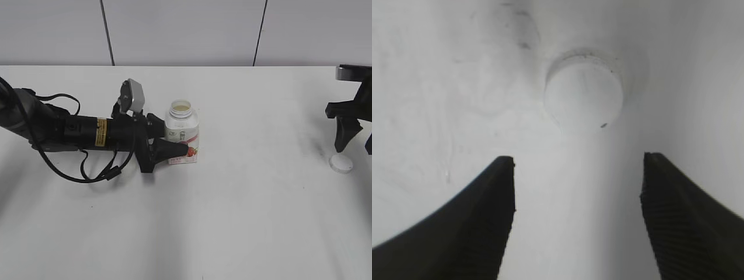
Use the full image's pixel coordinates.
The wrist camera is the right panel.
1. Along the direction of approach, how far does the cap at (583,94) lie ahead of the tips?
0.049 meters
